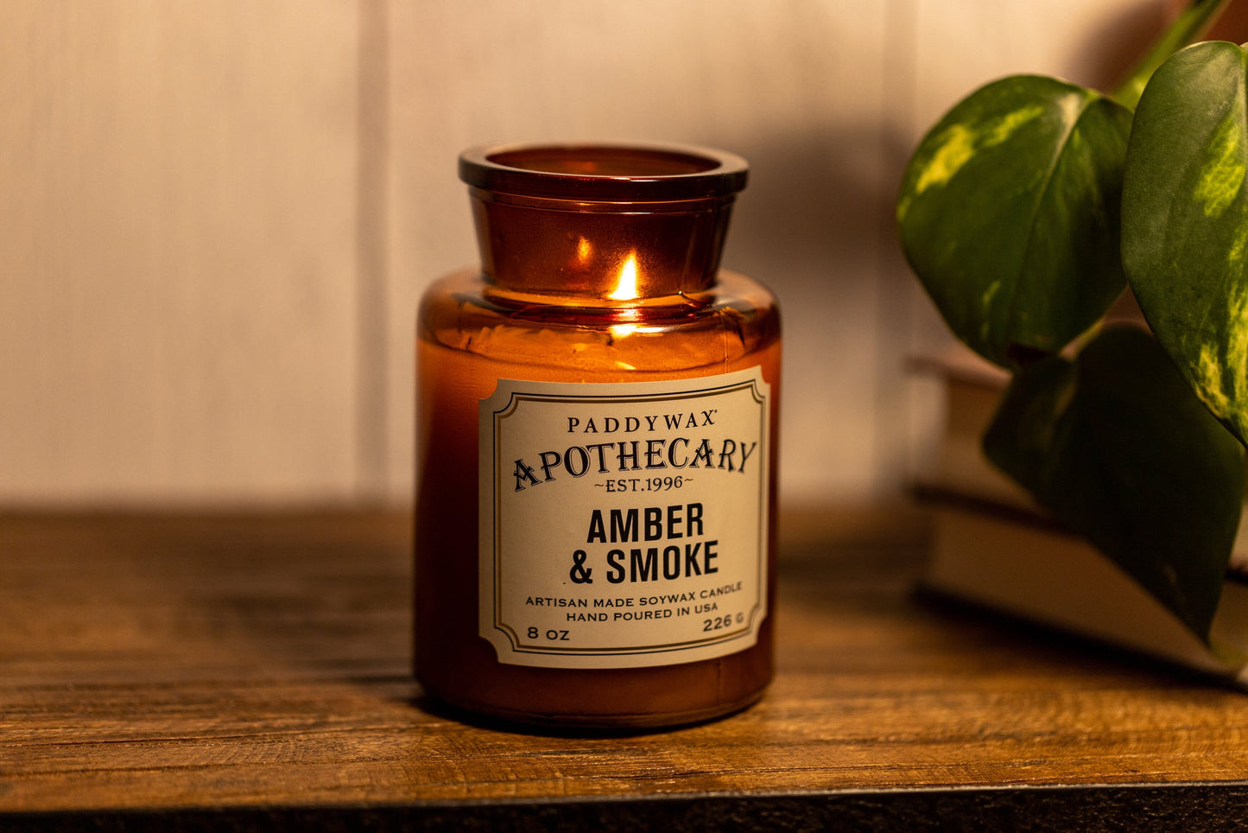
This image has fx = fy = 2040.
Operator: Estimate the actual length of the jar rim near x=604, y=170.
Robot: around 6.3 cm
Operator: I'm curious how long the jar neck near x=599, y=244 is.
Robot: About 5.2 cm, I think.
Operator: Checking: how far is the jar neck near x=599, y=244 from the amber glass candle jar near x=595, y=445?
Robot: Close to 4.3 cm.
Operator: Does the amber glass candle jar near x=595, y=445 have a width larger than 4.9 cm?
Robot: Yes.
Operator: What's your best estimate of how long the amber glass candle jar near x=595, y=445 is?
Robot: around 12.6 cm
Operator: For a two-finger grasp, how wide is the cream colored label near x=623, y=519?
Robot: My estimate is 7.7 cm.
